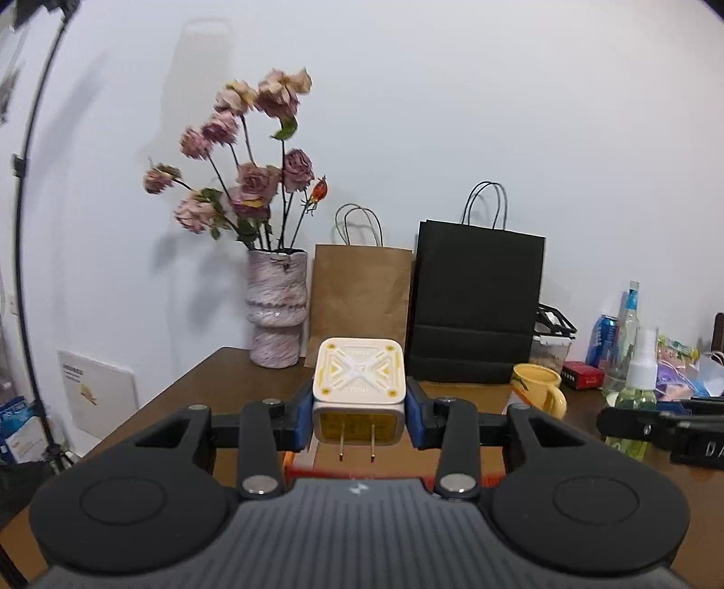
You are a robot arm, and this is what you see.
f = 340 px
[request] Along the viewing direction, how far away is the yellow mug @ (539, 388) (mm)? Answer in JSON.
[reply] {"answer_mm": 508}
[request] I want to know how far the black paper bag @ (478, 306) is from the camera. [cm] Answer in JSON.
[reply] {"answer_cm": 62.2}
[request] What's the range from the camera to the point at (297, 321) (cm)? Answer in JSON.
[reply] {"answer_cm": 67.1}
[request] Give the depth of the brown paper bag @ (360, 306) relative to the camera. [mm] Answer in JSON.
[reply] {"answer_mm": 682}
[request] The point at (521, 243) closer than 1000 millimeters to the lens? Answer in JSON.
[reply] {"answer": true}
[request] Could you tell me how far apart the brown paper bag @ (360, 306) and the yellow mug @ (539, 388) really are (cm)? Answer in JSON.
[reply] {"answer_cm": 37.8}
